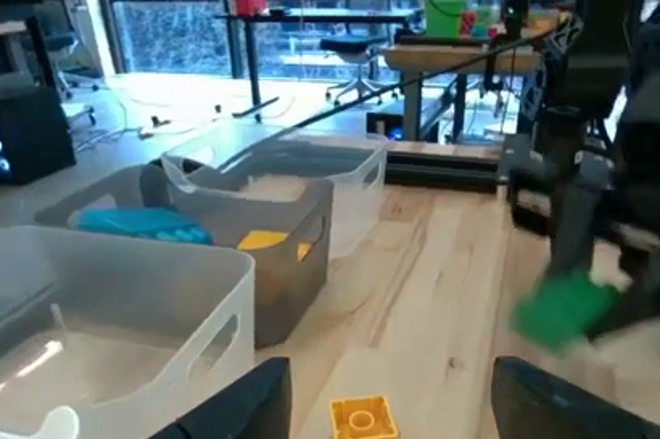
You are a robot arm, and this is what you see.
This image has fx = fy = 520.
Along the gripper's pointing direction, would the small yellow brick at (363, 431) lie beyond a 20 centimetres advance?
No.

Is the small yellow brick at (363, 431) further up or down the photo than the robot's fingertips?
In the photo, the small yellow brick at (363, 431) appears further down.

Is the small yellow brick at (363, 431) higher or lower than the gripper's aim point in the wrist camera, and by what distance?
In the wrist camera image, the vertical offset of the small yellow brick at (363, 431) from the gripper's pointing line is 11 centimetres down.

